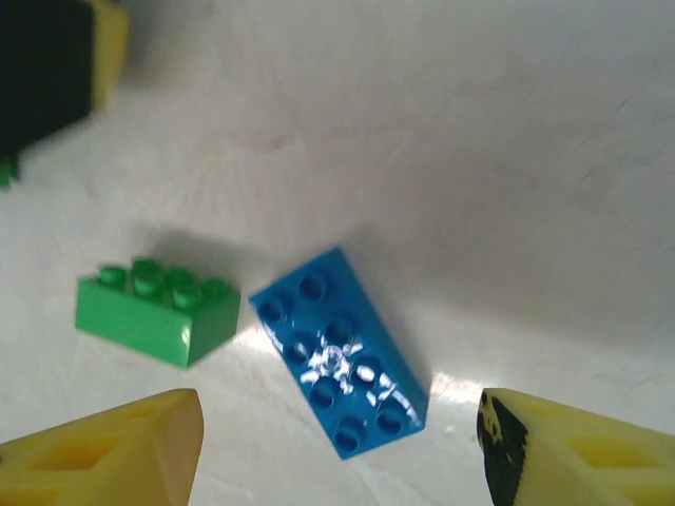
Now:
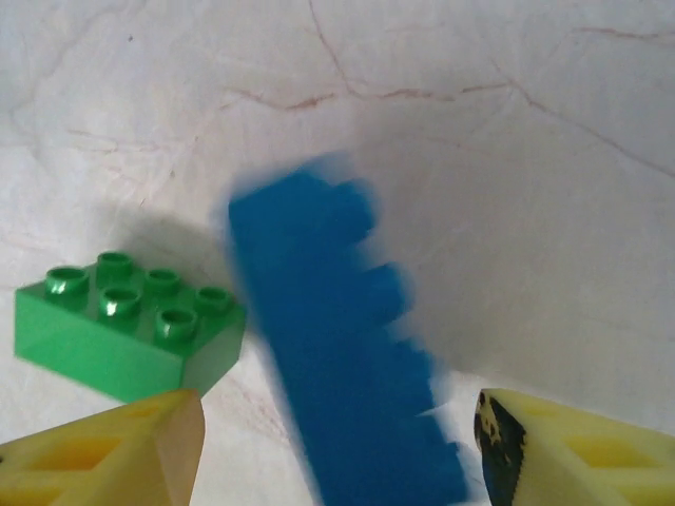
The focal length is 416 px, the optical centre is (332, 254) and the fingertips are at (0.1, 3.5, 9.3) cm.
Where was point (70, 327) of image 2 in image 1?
[114, 302]
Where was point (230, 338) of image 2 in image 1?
[227, 315]
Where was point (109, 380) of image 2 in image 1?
[140, 339]
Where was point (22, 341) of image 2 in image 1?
[80, 316]
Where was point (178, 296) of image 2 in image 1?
[190, 284]
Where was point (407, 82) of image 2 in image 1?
[341, 124]
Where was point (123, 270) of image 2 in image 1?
[150, 270]
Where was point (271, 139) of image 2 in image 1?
[253, 170]
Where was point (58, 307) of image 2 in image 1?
[107, 288]
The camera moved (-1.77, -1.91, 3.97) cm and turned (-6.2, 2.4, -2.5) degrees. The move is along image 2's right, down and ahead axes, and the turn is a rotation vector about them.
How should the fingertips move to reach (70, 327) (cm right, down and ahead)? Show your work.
Match in image 1: (114, 302)
Lens distortion: small
With the camera's turn undone = (114, 302) rotated by (6.2, -2.4, 2.5) degrees = (92, 247)
Shift in y = 247 - 327 = -80 px
Pixels from centre = 247 - 254 = -7 px
Depth = (focal length × move down - pixels from centre × move ahead) / shift = (416 × (-1.91) - (-7) × 3.97) / (-80) = (-794.56 - (-27.79)) / (-80) = -766.77 / (-80) = 9.6 cm
Right of the camera = (x - centre x) × depth / focal length = (70 - 332) × 9.6 / 416 = -6.0 cm
Down from the camera = (y - centre y) × depth / focal length = (327 - 254) × 9.6 / 416 = 1.7 cm
Offset = (right, down, depth) - fingertips = (-6.0, 1.7, 9.6) - (0.1, 3.5, 9.3) = (-6.1, -1.8, 0.3) cm
Between the fingers? no
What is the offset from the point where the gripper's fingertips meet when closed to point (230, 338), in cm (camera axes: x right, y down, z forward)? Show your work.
Match in image 1: (227, 315)
Lens distortion: small
With the camera's turn undone = (227, 315) rotated by (6.2, -2.4, 2.5) degrees = (208, 265)
Shift in y = 265 - 338 = -73 px
Pixels from centre = 265 - 254 = 11 px
Depth = (focal length × move down - pixels from centre × move ahead) / shift = (416 × (-1.91) - 11 × 3.97) / (-73) = (-794.56 - 43.67) / (-73) = -838.23 / (-73) = 11.5 cm
Right of the camera = (x - centre x) × depth / focal length = (230 - 332) × 11.5 / 416 = -2.8 cm
Down from the camera = (y - centre y) × depth / focal length = (338 - 254) × 11.5 / 416 = 2.3 cm
Offset = (right, down, depth) - fingertips = (-2.8, 2.3, 11.5) - (0.1, 3.5, 9.3) = (-2.9, -1.2, 2.2) cm
Between the fingers? no
